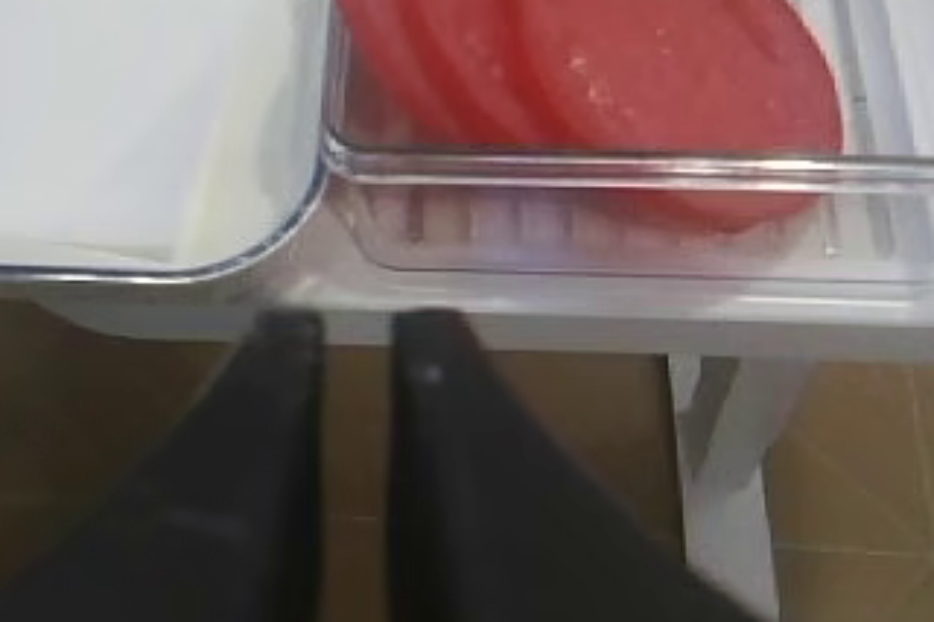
[INFO] gripper lateral delta to the slice at <661, 48>: 6.4 cm right
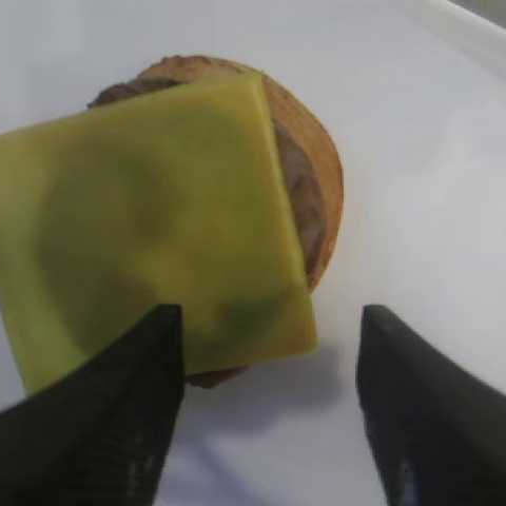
[INFO] gripper lateral delta to the cheese slice at <118, 210>: 4.4 cm left
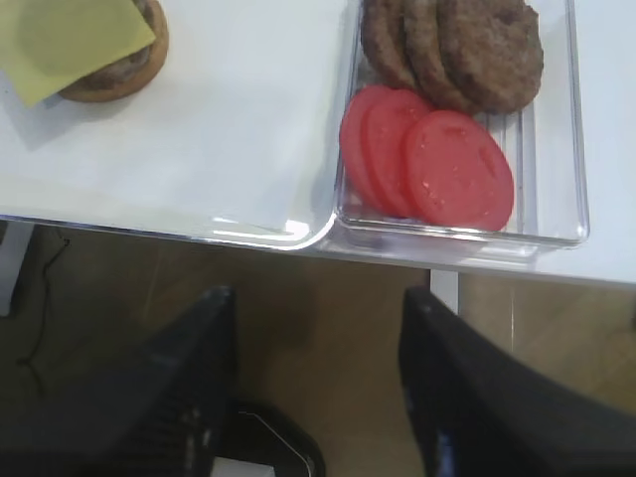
[INFO] gripper lateral delta to the slice at <460, 183>: 8.5 cm right
